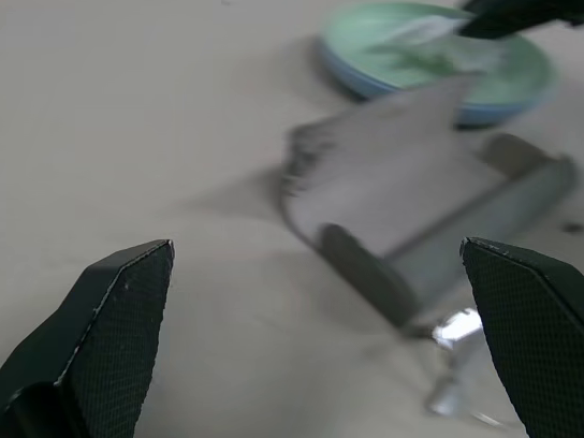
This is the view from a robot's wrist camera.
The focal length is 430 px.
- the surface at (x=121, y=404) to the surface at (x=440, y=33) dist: 0.379 m.
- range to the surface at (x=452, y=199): 0.253 m.
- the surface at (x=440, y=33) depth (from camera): 0.359 m.
